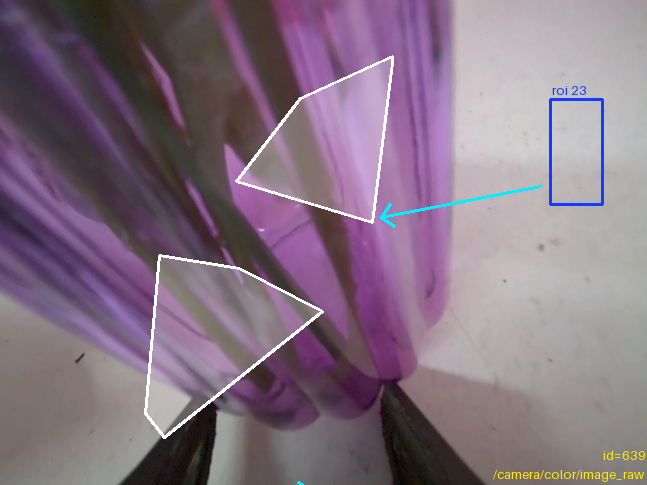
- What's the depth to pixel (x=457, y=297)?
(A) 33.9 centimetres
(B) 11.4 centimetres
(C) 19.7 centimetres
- B
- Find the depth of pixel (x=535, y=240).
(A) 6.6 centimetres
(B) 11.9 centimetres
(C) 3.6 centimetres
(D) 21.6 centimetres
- B
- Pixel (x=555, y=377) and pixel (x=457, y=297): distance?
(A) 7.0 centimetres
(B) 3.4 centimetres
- B
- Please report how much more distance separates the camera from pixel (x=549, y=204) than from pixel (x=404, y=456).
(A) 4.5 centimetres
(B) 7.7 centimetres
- A
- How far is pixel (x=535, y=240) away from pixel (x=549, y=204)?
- 1.8 centimetres
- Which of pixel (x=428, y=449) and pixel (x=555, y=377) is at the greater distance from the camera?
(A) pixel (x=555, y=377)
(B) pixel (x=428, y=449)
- A
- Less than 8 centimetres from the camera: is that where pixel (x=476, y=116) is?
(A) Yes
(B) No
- B
